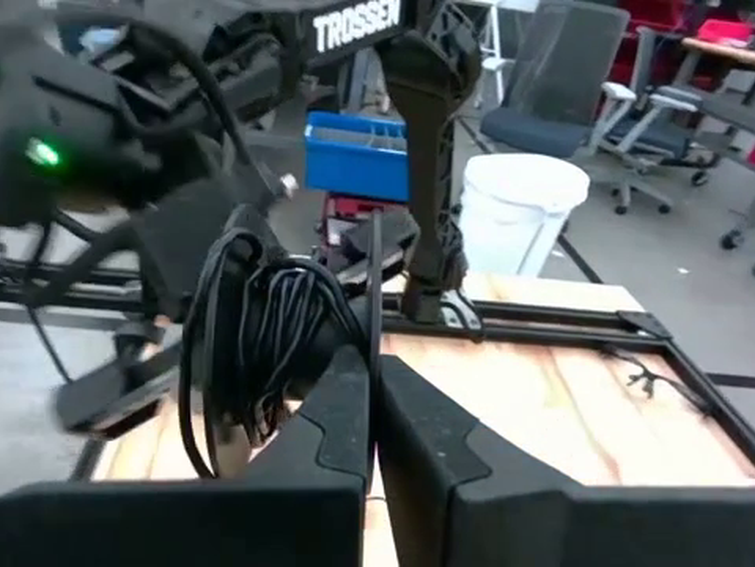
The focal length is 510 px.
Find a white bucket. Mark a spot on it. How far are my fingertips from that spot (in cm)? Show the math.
Where the fingertips would meet: pixel (372, 372), depth ≈ 10.9 cm
White bucket: pixel (521, 205), depth ≈ 172.7 cm
Ahead = object depth - fingertip depth = 172.7 - 10.9 = 161.8 cm
Right of the fingertips ≈ 66.3 cm
Down from the fingertips ≈ -29.2 cm
Distance = √(ahead² + right² + down²) = √(161.8² + 66.3² + (-29.2)²) = 177.3 cm
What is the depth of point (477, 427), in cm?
7.2
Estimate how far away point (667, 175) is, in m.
4.021
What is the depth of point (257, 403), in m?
0.126
